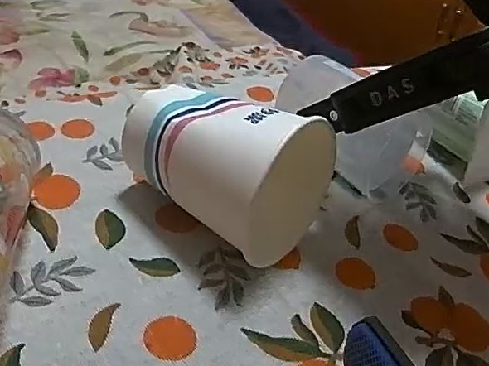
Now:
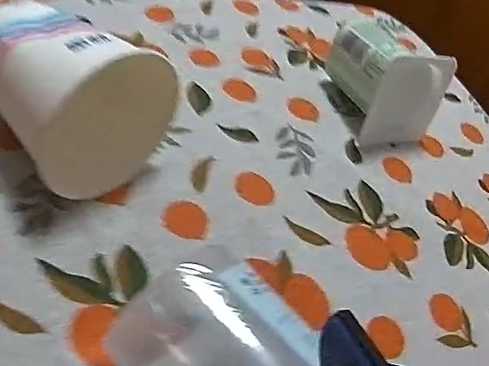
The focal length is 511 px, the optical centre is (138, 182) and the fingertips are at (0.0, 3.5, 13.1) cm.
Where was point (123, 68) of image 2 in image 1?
[303, 136]
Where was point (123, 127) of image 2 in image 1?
[299, 195]
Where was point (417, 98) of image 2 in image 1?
out of view
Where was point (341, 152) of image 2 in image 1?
[452, 196]
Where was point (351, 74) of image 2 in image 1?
[446, 125]
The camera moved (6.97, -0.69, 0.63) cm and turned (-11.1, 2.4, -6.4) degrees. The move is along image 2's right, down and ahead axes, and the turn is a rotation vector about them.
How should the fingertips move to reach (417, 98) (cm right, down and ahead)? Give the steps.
Same point in image 1: out of view, so can't triangulate
Estimated depth ≈ 27.1 cm
Right of the camera ≈ 16.7 cm
Down from the camera ≈ -5.1 cm
From the fingertips = (right, down, depth) - fingertips = (16.7, -5.1, 27.1) - (0.0, 3.5, 13.1) = (16.7, -8.6, 14.0) cm
Would the fingertips close on that exact spot? no
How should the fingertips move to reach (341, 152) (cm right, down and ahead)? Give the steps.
Same point in image 1: (452, 196)
Lens distortion: too large to triangulate
Estimated depth ≈ 27.6 cm
Right of the camera ≈ 11.6 cm
Down from the camera ≈ -1.7 cm
From the fingertips = (right, down, depth) - fingertips = (11.6, -1.7, 27.6) - (0.0, 3.5, 13.1) = (11.6, -5.2, 14.5) cm
Would the fingertips close on that exact spot? no
